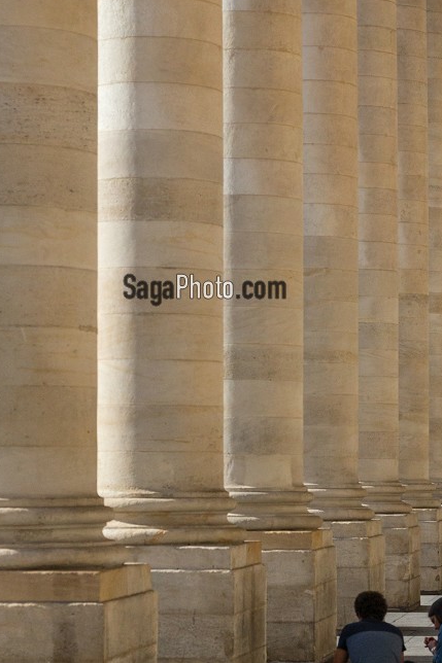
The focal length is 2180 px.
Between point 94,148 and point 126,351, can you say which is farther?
point 126,351

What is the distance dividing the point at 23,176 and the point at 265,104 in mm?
17428

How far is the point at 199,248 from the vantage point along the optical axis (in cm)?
3745

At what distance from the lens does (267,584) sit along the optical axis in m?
44.1

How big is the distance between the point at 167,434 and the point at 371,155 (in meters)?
29.5

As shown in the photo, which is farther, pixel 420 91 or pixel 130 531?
pixel 420 91

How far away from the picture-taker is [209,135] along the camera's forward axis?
38.0 m

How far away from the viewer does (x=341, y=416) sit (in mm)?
54920

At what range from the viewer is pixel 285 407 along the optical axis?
45.8 meters

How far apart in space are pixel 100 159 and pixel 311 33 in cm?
1907

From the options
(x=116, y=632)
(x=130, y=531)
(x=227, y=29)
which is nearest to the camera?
(x=116, y=632)

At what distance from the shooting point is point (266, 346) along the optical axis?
45.6m

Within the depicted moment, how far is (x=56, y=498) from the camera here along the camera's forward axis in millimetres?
29252

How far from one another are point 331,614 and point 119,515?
11720 mm

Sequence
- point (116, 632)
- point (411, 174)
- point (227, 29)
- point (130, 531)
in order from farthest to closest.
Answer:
point (411, 174) > point (227, 29) > point (130, 531) > point (116, 632)

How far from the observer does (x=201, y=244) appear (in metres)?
37.5

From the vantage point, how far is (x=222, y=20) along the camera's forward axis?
40958 mm

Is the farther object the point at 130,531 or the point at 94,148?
the point at 130,531

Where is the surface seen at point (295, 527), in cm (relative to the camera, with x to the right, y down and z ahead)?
(153, 406, 4516)

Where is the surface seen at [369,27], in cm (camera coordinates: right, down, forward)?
(444, -911, 6506)

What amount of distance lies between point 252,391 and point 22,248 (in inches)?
664

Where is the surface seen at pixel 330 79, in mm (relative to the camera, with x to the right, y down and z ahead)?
(2778, -6408, 55346)

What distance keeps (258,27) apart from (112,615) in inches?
790
